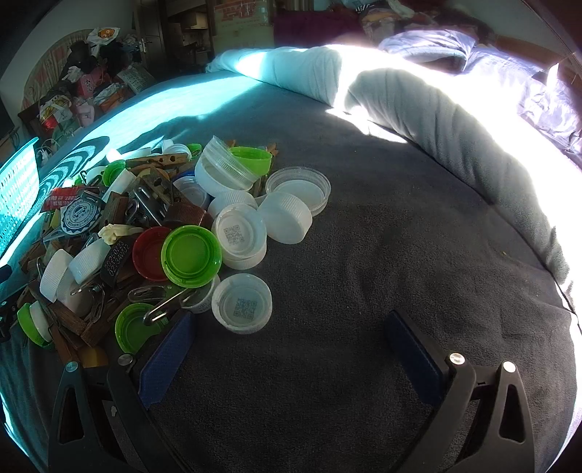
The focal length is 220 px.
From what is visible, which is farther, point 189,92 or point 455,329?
point 189,92

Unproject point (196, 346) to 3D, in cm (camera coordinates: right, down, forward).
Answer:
(-4.7, 5.0, 9.7)

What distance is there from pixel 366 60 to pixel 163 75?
7.025ft

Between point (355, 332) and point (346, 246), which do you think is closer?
point (355, 332)

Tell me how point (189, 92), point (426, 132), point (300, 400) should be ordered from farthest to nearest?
point (189, 92) > point (426, 132) > point (300, 400)

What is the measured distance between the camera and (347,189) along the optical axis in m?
0.174

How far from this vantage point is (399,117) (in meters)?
0.237

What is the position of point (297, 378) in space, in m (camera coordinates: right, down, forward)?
(0.003, 0.059, 0.089)

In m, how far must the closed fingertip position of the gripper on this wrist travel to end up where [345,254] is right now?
0.046

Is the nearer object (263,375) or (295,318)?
(263,375)

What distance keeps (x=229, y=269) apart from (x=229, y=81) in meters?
0.694

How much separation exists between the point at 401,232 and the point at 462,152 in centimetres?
15.0

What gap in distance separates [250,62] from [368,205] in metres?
0.639

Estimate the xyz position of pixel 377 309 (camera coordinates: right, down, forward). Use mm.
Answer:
(46, 34, 110)

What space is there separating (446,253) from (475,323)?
0.056 m

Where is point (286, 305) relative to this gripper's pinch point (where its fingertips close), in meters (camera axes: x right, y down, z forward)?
(-0.003, -0.006, -0.015)

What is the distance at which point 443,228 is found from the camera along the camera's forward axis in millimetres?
147

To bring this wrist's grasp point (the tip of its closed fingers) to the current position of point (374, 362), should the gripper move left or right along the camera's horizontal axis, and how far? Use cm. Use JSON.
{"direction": "right", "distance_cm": 3.9}

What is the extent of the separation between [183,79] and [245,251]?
1125mm

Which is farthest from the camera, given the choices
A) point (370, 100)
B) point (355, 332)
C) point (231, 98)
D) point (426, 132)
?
point (231, 98)

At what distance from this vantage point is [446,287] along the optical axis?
11.5 centimetres

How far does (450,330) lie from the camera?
0.098 meters

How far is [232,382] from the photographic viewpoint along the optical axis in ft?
0.283

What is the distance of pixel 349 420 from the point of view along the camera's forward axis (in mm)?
74

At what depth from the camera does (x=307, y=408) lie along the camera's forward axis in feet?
0.259

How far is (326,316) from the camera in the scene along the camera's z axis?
109 mm

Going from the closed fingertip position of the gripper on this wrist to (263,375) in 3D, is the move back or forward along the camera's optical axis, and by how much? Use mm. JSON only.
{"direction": "back", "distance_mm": 40}
